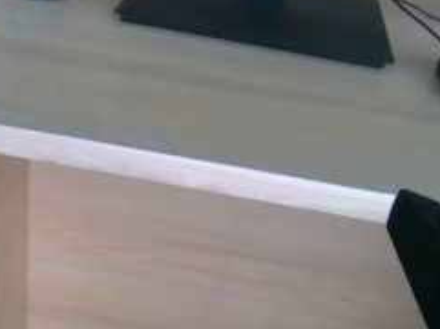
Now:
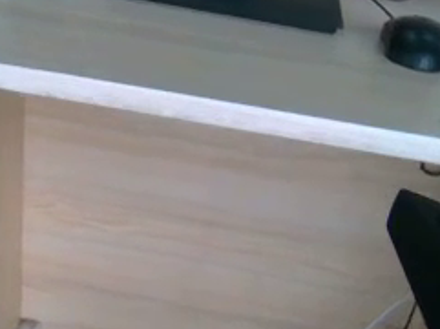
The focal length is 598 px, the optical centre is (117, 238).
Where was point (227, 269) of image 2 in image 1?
[247, 301]
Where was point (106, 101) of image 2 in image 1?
[116, 169]
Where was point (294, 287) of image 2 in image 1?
[320, 321]
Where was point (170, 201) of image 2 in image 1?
[187, 230]
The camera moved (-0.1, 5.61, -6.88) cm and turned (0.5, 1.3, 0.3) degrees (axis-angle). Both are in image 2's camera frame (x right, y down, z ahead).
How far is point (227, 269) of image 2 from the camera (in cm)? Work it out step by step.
In image 1: (247, 301)
Lens distortion: small
Without the rotation = (247, 301) rotated by (-0.5, -1.3, -0.3) degrees = (233, 305)
Disparity in y = 305 − 269 = 36 px
Pixels from centre = 305 − 238 = 67 px
Depth = (focal length × move down − pixels from centre × move ahead) ÷ disparity = (598 × 5.61 − 67 × (-6.88)) ÷ 36 = (3354.78 − (-460.96)) ÷ 36 = 3815.74 ÷ 36 = 106.0 cm
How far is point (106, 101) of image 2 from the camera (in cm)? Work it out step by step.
In image 1: (116, 169)
Lens distortion: small
Without the rotation = (116, 169) rotated by (-0.5, -1.3, -0.3) degrees = (102, 174)
Disparity in y = 174 − 101 = 73 px
Pixels from centre = 174 − 238 = -64 px
Depth = (focal length × move down − pixels from centre × move ahead) ÷ disparity = (598 × 5.61 − (-64) × (-6.88)) ÷ 73 = (3354.78 − 440.32) ÷ 73 = 2914.46 ÷ 73 = 39.9 cm
